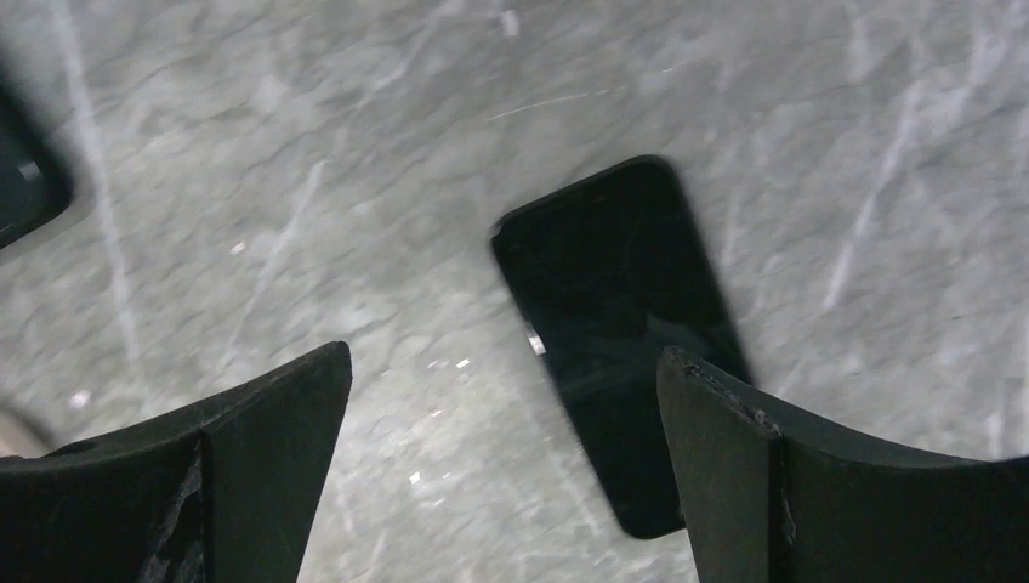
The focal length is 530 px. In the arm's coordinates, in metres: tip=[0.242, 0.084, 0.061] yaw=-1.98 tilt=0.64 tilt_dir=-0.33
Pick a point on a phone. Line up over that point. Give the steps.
Phone: pixel (598, 248)
Spot straight below the gripper: (518, 307)
Offset right in the image ≈ 0.029 m
Offset up in the image ≈ 0.023 m
Image right, in the arm's axes = (cos(yaw), sin(yaw)) = (cos(-1.98), sin(-1.98)) = (-0.398, -0.917)
Image up, in the arm's axes = (-sin(yaw), cos(yaw)) = (0.917, -0.398)
Move = offset right × image right + offset up × image up = 0.029 × (-0.398, -0.917) + 0.023 × (0.917, -0.398) = (0.010, -0.036) m
Goal = tip + move = (0.242, 0.084) + (0.010, -0.036) = (0.252, 0.048) m
Distance to move = √(0.010² + (-0.036)²) = 0.037 m
Lined up to begin with (within 0.02 m)? 0.037 ≥ 0.02, so no
